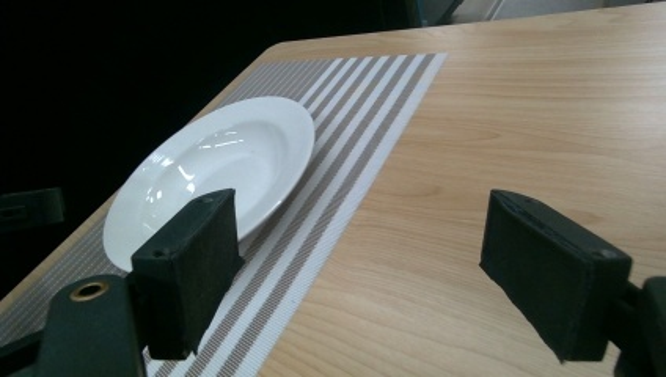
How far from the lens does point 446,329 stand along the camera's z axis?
18.1cm

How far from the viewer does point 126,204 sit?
322mm

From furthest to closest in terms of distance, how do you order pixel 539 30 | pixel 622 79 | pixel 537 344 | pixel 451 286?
pixel 539 30, pixel 622 79, pixel 451 286, pixel 537 344

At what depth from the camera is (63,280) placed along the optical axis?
0.335 m

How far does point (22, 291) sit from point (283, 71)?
0.389m

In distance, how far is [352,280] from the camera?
8.73 inches

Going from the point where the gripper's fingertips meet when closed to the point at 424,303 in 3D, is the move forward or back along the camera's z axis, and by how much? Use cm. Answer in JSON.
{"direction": "forward", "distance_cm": 8.2}

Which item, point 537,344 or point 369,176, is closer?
point 537,344

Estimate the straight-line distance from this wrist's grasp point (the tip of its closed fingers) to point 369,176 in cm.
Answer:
16.9

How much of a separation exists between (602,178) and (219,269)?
9.08 inches

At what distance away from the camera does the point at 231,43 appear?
112.5 cm

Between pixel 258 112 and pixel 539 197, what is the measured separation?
263mm

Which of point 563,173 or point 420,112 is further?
point 420,112

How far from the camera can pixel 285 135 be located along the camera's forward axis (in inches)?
12.54

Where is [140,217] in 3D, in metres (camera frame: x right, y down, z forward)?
(-0.176, 0.027, 0.313)

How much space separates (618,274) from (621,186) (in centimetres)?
18.4

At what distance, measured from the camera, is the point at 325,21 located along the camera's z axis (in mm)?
1340

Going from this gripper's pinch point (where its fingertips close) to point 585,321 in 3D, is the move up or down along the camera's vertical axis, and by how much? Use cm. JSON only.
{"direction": "down", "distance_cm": 1.9}

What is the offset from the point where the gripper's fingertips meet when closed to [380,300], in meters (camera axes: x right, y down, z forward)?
(0.020, 0.061, 0.093)

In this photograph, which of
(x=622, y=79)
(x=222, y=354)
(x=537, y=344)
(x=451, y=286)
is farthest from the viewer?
(x=622, y=79)

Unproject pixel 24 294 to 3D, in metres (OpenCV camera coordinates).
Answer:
(-0.312, 0.108, 0.344)

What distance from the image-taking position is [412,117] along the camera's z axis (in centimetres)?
31.2

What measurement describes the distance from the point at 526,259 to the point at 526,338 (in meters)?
0.118

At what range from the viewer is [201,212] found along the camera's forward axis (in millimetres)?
82

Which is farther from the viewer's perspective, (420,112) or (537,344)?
(420,112)

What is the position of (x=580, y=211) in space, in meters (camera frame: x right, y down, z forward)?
(0.145, 0.014, 0.198)
